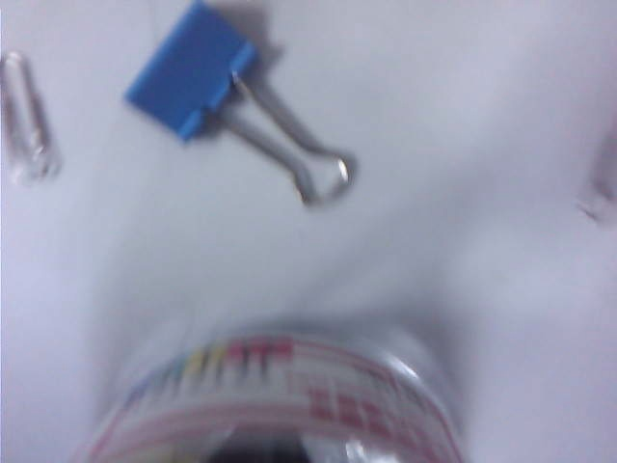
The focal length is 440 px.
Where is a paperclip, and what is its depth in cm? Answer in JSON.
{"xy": [27, 122], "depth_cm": 9.9}
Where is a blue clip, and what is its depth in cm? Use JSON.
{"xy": [194, 69], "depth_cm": 9.0}
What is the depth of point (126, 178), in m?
0.102
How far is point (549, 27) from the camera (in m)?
0.094
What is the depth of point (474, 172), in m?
0.101
